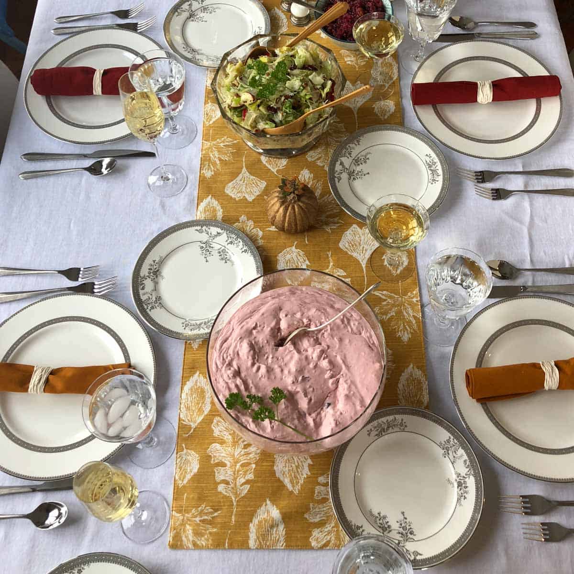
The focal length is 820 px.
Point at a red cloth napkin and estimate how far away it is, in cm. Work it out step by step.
Pixel: (471, 91)
Endpoints: (410, 95), (560, 86)
Size in the image = √((560 − 410)² + (95 − 86)²) = 150 px
Real size ≈ 25.4 cm
Distance from the camera = focal length × real size / size in the image = 820 × 25.4 / 150 = 138.9 cm
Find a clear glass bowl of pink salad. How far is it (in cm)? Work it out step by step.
Pixel: (302, 368)
Endpoints: (262, 277), (331, 447)
Size in the image = √((331 − 262)² + (447 − 277)²) = 183 px
Real size ≈ 24.8 cm
Distance from the camera = focal length × real size / size in the image = 820 × 24.8 / 183 = 111.1 cm
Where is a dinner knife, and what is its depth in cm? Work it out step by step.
Pixel: (92, 155)
Endpoints: (20, 156), (153, 152)
Size in the image = √((153 − 20)² + (156 − 152)²) = 133 px
Real size ≈ 22.3 cm
Distance from the camera = focal length × real size / size in the image = 820 × 22.3 / 133 = 137.5 cm
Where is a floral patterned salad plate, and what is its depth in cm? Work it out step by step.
Pixel: (408, 484)
Endpoints: (353, 436), (469, 537)
Size in the image = √((469 − 353)² + (537 − 436)²) = 154 px
Real size ≈ 20.9 cm
Distance from the camera = focal length × real size / size in the image = 820 × 20.9 / 154 = 111.3 cm
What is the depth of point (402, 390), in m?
1.19
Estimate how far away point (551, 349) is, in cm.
120.3
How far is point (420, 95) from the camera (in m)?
1.39
